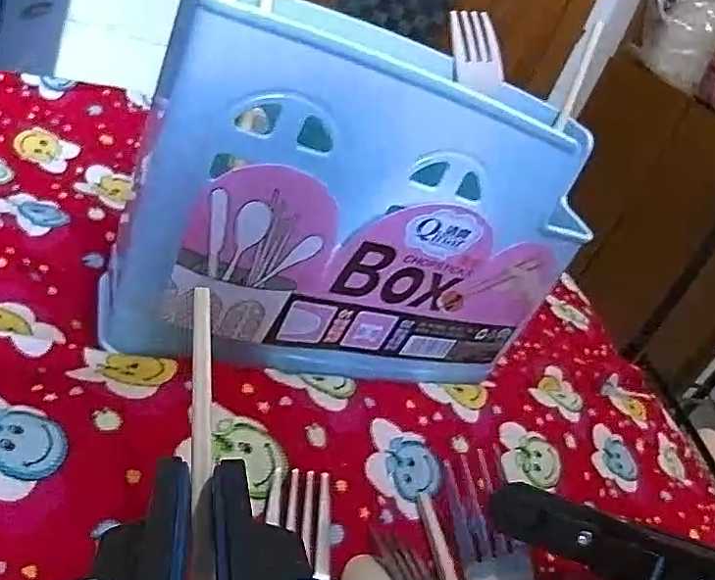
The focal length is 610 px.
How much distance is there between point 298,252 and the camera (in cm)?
20.4

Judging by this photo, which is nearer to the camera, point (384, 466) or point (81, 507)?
point (81, 507)

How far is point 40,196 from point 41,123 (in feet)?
0.271

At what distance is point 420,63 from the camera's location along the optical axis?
24.4cm

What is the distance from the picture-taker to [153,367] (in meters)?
0.206

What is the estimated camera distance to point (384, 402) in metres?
0.246

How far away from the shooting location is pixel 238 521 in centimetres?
9.6

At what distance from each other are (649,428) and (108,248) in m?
0.334

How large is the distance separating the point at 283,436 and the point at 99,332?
3.41 inches

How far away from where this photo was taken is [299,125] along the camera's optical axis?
0.587ft

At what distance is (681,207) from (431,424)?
3.002 ft

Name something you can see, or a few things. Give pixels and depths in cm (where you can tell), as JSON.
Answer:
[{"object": "white fork", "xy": [477, 50], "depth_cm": 25.0}, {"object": "light blue utensil box", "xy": [347, 226], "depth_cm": 20.4}, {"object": "pale chopstick", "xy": [202, 393]}]

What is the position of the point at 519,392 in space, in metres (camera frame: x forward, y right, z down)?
(0.302, 0.085, 0.051)

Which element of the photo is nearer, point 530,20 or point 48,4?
point 48,4

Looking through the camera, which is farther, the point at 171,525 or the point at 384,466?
the point at 384,466

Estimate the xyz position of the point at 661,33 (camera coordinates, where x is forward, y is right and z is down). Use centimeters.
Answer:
(110.3, 68.4, -53.6)

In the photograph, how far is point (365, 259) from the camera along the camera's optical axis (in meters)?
0.214

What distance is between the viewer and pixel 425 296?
0.237 metres
